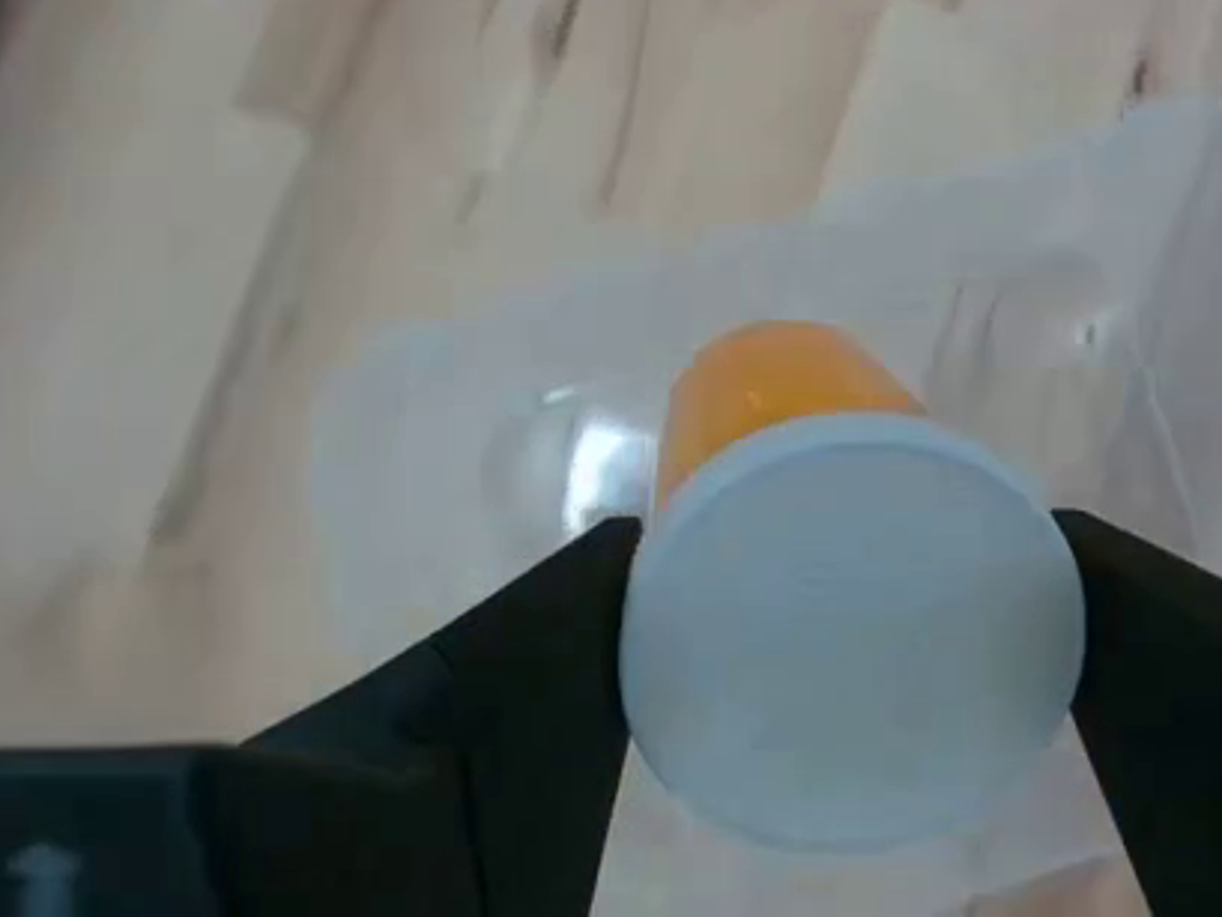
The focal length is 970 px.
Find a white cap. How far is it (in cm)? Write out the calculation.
Position in the image: (855, 613)
Edges: (622, 631), (1083, 631)
Apparent span = 1083 - 622 = 461 px
Physical span ≈ 4.3 cm
Depth = focal length * physical span / apparent span = 970 * 4.3 / 461 = 9.0 cm
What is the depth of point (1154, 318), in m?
0.26
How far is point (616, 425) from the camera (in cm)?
25.2
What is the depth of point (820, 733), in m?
0.09
